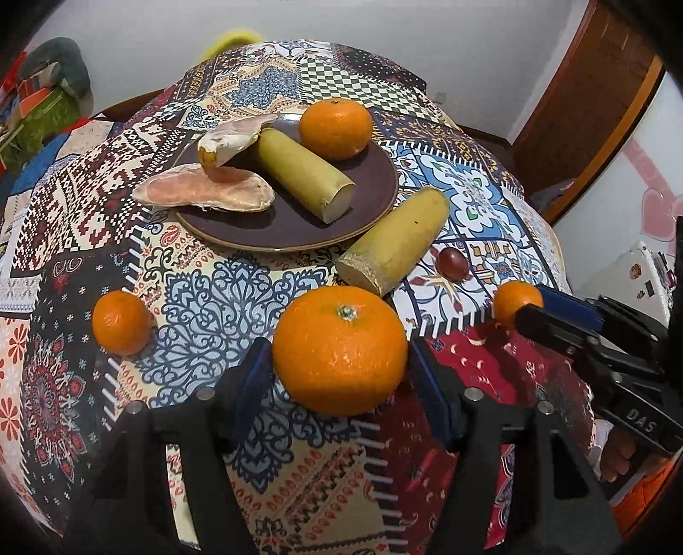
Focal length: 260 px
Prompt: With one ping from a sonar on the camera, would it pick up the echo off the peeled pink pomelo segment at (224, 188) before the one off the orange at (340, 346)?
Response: no

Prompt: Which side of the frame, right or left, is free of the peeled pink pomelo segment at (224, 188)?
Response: right

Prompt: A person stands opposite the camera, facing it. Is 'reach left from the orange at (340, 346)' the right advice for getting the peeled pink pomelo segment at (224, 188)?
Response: no

